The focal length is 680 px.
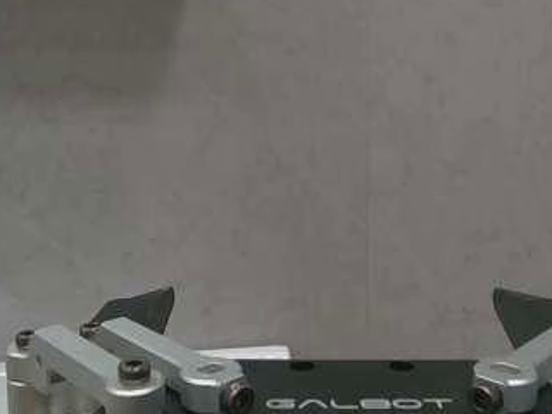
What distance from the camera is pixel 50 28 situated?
1.922ft

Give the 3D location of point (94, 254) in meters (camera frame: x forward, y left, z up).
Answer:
(0.636, 0.169, -0.043)

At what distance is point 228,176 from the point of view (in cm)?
63.4

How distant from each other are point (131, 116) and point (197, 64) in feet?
0.250

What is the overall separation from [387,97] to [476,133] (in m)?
0.099

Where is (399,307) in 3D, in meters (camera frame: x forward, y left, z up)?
(0.683, -0.124, -0.101)

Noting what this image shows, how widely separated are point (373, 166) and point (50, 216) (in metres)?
0.305

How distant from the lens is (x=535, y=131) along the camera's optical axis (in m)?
0.656

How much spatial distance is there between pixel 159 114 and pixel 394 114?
22.2 centimetres

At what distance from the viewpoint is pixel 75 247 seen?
63.3cm

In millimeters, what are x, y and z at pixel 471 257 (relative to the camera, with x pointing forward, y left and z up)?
(679, -198, -51)

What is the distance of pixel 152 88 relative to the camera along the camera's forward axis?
608 mm

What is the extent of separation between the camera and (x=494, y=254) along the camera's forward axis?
0.681 metres

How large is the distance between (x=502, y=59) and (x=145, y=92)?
1.127ft

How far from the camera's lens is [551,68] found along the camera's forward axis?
64.3 cm

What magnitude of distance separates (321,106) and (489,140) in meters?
0.172

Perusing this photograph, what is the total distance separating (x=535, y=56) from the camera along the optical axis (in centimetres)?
63.8

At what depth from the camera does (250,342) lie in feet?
2.212
